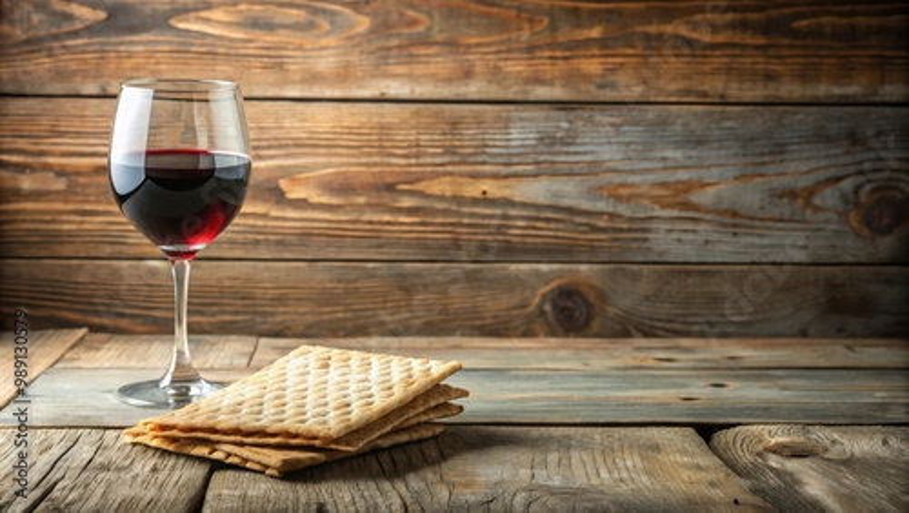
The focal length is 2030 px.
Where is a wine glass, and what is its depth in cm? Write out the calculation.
Pixel: (177, 193)
Endpoints: (169, 404), (180, 80)
Apparent size = sqrt((180 - 169)**2 + (404 - 80)**2) = 324 px
Physical size ~ 19.9 cm
Distance = focal length * physical size / apparent size = 2030 * 19.9 / 324 = 124.7 cm
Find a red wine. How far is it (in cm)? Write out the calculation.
Pixel: (180, 195)
Endpoints: (115, 197), (244, 193)
Apparent size = sqrt((244 - 115)**2 + (197 - 193)**2) = 129 px
Physical size ~ 8.0 cm
Distance = focal length * physical size / apparent size = 2030 * 8.0 / 129 = 125.9 cm
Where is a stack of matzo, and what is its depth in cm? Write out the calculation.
Pixel: (311, 412)
Endpoints: (126, 437), (464, 390)
Apparent size = sqrt((464 - 126)**2 + (437 - 390)**2) = 341 px
Physical size ~ 19.7 cm
Distance = focal length * physical size / apparent size = 2030 * 19.7 / 341 = 117.3 cm
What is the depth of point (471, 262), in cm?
157.1
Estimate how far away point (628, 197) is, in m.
1.570
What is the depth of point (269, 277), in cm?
156.4
